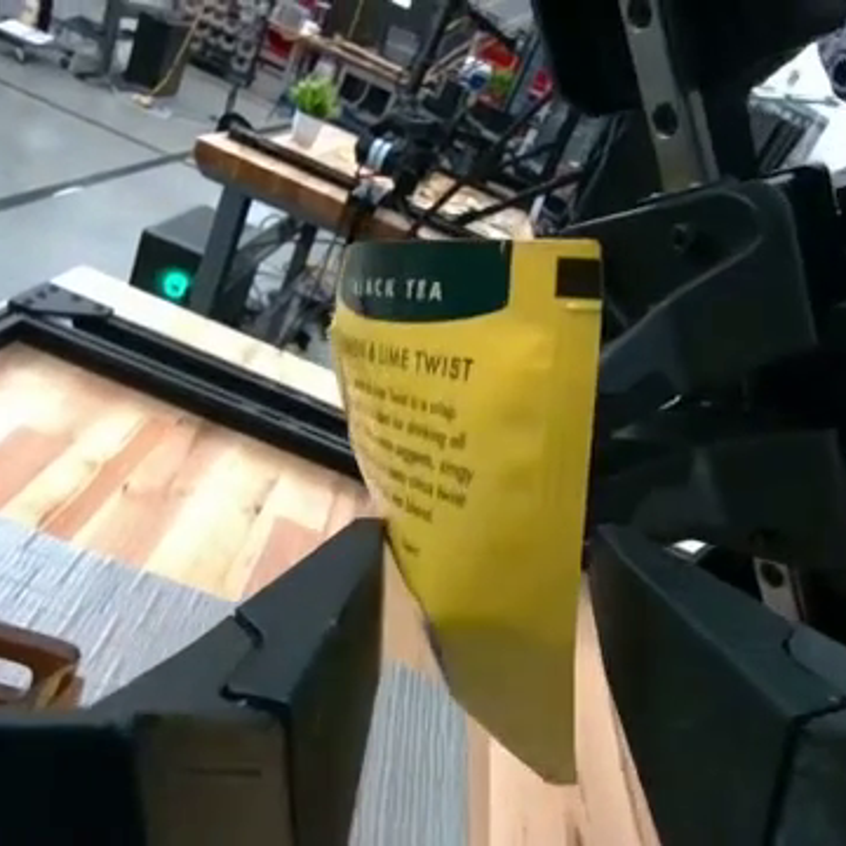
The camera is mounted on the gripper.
Prompt: how much to nudge the hand left or right for the yellow packet at (468, 316)
Response: Left 0.6 cm

Prompt: What vertical jog, in the gripper's own frame, puts the fingertips in line with the yellow packet at (468, 316)?
Response: Up 3.8 cm

